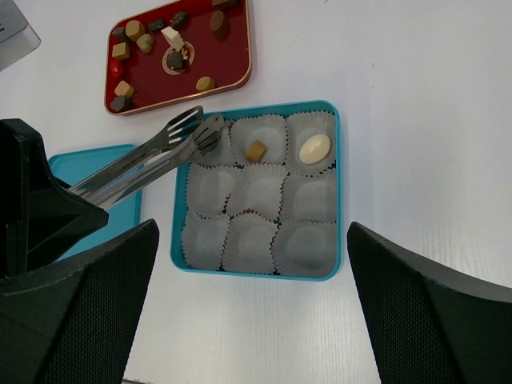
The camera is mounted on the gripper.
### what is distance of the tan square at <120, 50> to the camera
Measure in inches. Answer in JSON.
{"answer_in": 19.1}

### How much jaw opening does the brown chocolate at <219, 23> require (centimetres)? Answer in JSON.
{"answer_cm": 2.7}

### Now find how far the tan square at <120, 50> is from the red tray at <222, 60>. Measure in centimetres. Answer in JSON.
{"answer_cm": 17.6}

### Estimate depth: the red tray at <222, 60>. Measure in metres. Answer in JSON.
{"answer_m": 0.439}

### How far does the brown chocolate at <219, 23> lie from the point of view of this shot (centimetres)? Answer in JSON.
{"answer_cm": 43.5}

